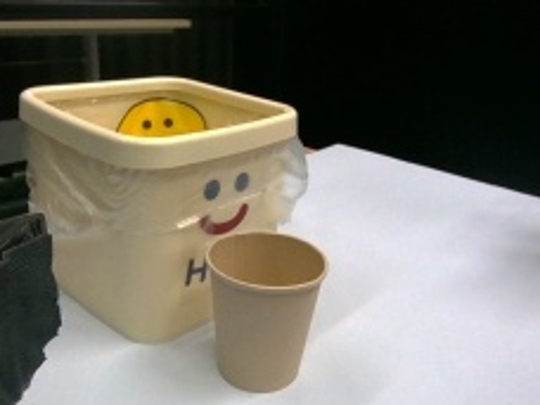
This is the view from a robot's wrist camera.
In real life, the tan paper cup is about 3.9in long.
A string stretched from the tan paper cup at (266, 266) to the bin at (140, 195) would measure 3.8in.
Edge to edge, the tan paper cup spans 2.2in.
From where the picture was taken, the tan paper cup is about 13.7in away.
